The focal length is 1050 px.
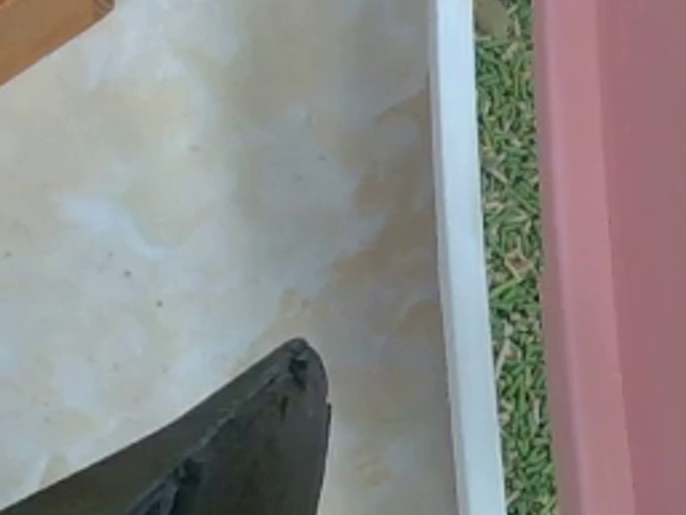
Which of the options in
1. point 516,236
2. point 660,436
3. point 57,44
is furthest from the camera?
point 57,44

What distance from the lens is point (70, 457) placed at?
0.277m

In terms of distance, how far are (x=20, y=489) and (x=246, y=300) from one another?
2.80 inches

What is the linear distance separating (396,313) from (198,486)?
0.196 meters

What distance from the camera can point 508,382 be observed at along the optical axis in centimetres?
24.8

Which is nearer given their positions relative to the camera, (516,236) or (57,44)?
(516,236)

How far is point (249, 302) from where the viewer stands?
0.287 m

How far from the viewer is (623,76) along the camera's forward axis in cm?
20.9

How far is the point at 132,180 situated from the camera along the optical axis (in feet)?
0.939

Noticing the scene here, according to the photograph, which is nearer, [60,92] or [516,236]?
[516,236]

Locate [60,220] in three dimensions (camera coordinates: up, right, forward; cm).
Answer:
(1.0, -7.0, 28.2)

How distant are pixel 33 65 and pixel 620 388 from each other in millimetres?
173

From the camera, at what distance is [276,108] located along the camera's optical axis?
29.4 centimetres

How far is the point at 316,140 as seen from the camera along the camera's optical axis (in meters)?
0.295

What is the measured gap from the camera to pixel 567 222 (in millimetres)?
215

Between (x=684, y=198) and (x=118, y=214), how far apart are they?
153 millimetres

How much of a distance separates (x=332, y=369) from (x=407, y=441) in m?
0.029

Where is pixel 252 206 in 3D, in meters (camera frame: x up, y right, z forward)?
(0.014, -0.023, 0.290)

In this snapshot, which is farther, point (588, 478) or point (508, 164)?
point (508, 164)

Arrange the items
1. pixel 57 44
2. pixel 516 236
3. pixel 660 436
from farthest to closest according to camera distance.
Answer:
pixel 57 44, pixel 516 236, pixel 660 436

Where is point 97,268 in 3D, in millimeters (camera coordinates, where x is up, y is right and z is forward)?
(-3, -61, 282)

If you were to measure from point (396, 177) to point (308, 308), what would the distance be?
0.145ft

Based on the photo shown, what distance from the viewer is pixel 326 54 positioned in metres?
0.298
